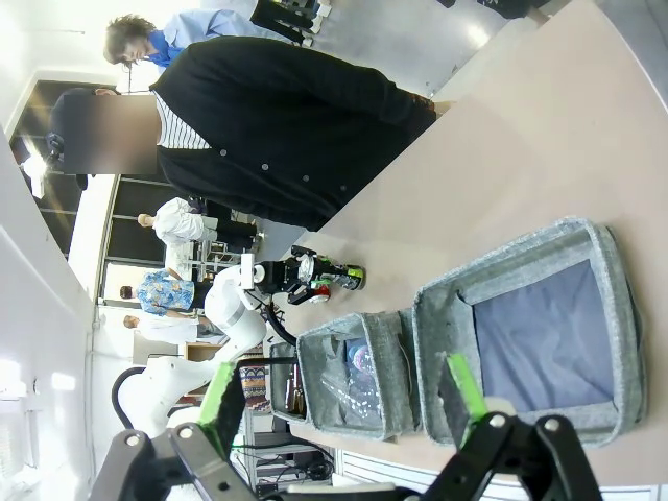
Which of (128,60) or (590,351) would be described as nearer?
(590,351)

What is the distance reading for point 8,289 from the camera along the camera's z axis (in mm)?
2177

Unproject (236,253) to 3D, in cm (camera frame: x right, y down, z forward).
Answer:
(-129.2, -6.7, 487.7)

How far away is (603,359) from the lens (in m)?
0.326

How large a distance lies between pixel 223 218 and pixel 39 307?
263.4 cm

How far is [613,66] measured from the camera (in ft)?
1.057

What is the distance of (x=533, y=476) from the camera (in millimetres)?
92

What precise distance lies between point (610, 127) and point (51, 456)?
175.53 inches

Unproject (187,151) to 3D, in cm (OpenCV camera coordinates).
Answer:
(-35.1, -25.4, 83.2)

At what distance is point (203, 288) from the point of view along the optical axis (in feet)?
13.464

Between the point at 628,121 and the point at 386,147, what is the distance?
66.9 cm

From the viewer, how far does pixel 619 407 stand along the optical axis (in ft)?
0.793

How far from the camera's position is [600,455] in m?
0.306

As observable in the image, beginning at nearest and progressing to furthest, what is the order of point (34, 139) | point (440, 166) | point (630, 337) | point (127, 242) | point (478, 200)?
point (630, 337)
point (478, 200)
point (440, 166)
point (34, 139)
point (127, 242)

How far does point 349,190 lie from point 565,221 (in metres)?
0.684

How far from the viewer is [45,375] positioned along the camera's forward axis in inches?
113.17

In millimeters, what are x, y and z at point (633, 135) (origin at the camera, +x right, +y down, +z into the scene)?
(333, -137, 310)

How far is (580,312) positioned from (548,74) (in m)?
0.318

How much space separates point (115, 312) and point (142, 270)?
87.8 centimetres

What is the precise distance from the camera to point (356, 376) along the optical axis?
2.536 feet

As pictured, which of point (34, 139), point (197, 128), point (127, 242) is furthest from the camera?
point (127, 242)

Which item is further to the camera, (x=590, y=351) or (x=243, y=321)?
(x=243, y=321)

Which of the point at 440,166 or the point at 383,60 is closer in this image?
the point at 440,166
